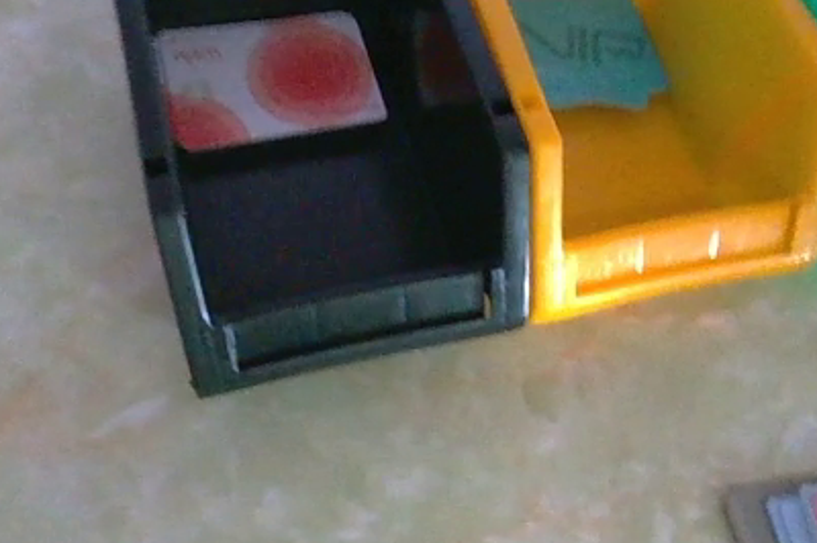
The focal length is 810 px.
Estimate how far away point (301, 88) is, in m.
0.333
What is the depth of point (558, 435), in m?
0.304
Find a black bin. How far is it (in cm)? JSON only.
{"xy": [333, 243], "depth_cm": 32.0}
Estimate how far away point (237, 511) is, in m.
0.284
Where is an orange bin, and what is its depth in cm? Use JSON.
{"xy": [705, 186], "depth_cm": 34.4}
